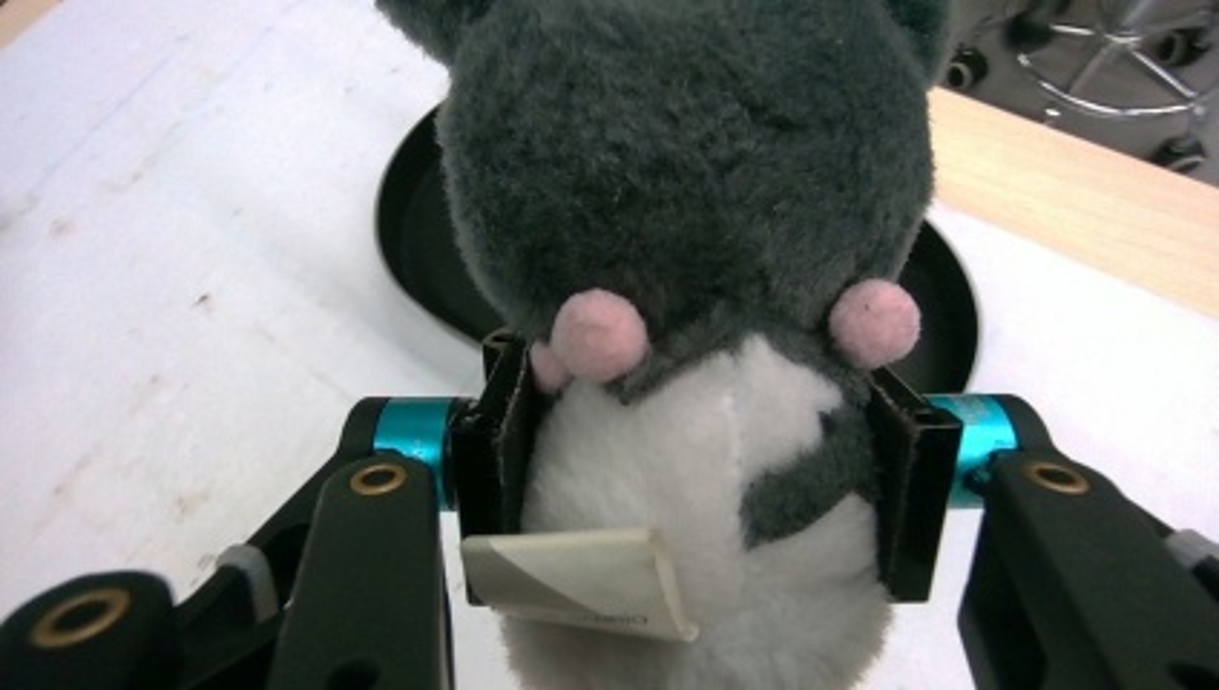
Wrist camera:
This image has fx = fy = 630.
Euclidean the plush toy near (691, 260)–the folded paper tag near (576, 585): 4.0 cm
camera range to the plush toy: 7.2 cm
the folded paper tag size along longest axis: 2.5 cm
